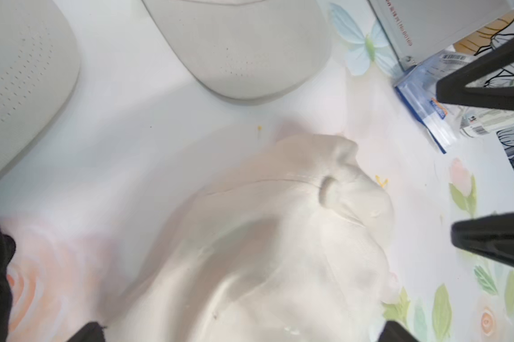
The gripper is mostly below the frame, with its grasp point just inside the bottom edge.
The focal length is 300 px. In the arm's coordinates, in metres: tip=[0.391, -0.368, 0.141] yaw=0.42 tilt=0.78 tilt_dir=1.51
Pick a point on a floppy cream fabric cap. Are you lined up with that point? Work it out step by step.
Floppy cream fabric cap: pixel (241, 326)
Where the gripper would land if lowered straight down: (194, 301)
Offset right in the picture: about 0.024 m
Offset up in the picture: about -0.013 m
Picture right, in the arm's axes = (cos(yaw), sin(yaw)) = (cos(0.42), sin(0.42)) = (0.913, 0.408)
Picture up, in the arm's axes = (-sin(yaw), cos(yaw)) = (-0.408, 0.913)
Move = offset right * picture right + offset up * picture up = 0.024 * (0.913, 0.408) + (-0.013) * (-0.408, 0.913) = (0.027, -0.002) m
Goal = tip + move = (0.391, -0.368) + (0.027, -0.002) = (0.418, -0.370) m
Distance to move = sqrt(0.027^2 + (-0.002)^2) = 0.027 m
Lined up (within 0.02 m)? 0.027 >= 0.02, so no
